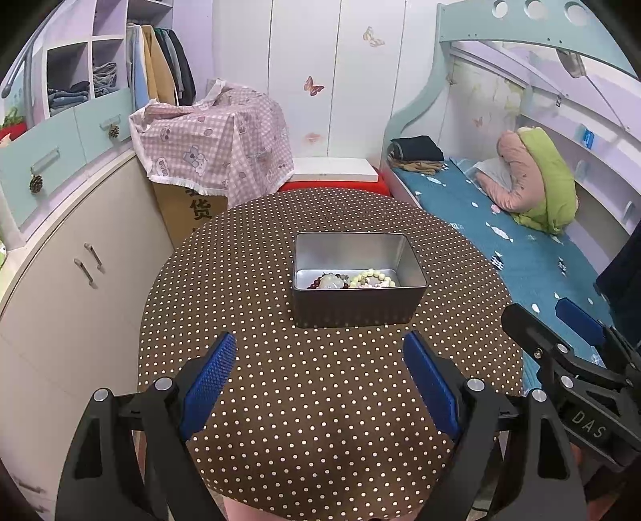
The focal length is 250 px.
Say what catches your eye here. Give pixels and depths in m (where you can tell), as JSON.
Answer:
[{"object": "open metal tin", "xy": [357, 307], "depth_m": 0.262}, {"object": "cream cabinet", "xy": [72, 281]}, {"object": "brown polka-dot cloth", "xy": [321, 401], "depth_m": 0.225}, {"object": "pale pendant", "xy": [331, 281], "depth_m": 0.318}, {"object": "pale yellow bead bracelet", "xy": [375, 279]}]

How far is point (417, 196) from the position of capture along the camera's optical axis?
1.19 meters

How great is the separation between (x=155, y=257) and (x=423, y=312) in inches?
43.66

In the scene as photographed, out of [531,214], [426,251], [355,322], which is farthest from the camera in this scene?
[531,214]

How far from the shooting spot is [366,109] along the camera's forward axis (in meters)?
1.36

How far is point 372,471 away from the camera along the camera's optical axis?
0.17m

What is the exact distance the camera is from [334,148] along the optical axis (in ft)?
5.10

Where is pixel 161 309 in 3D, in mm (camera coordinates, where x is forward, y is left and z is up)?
(291, 223, -56)

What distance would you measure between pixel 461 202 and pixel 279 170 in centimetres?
102.3

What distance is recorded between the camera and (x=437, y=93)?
4.024 feet

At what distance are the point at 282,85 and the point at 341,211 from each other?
1293 mm

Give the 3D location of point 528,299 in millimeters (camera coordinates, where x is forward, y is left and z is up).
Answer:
(686, -779, -114)

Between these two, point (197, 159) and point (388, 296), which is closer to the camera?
point (388, 296)

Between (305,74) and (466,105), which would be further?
(466,105)

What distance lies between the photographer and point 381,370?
0.25 meters

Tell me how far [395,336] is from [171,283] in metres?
0.32

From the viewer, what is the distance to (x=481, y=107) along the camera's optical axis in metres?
1.26

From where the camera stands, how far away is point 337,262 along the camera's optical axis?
0.34 m
